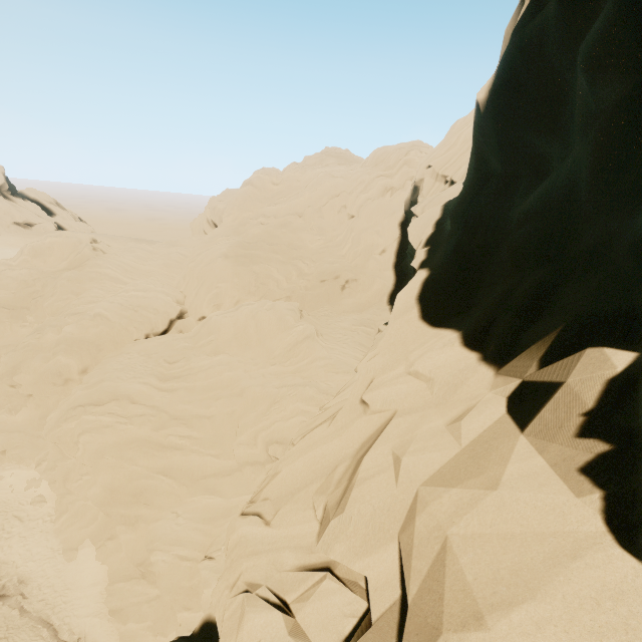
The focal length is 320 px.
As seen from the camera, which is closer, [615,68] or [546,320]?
[615,68]

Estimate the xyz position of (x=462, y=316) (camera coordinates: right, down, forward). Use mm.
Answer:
(3090, -98, 6988)

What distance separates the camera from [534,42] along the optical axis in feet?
14.9

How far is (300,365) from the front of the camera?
21297 millimetres

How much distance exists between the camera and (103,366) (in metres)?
23.2

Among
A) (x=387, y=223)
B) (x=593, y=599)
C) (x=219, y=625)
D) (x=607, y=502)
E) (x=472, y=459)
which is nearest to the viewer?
(x=593, y=599)

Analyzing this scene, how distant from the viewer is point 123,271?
33625mm

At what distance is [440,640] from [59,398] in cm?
3190

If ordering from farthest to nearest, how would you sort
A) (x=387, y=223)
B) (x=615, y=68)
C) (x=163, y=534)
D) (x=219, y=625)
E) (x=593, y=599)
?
(x=387, y=223), (x=163, y=534), (x=219, y=625), (x=615, y=68), (x=593, y=599)

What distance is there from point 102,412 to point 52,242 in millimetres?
25661

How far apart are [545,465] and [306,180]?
36812 millimetres

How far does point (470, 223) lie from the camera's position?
690 centimetres

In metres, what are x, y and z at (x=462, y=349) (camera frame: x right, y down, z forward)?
(2.81, 0.57, 6.36)

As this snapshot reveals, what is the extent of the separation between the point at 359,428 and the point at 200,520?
15972mm

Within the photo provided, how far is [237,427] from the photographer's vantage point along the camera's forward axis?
66.0 ft

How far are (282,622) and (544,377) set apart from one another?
16.1ft

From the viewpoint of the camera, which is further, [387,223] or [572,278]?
[387,223]

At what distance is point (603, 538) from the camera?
273 cm

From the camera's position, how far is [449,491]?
13.0 ft

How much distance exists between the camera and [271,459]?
1873 centimetres

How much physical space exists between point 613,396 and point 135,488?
74.6ft

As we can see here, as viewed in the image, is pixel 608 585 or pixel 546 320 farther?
pixel 546 320

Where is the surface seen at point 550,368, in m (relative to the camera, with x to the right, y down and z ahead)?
(3.01, 0.63, 4.21)
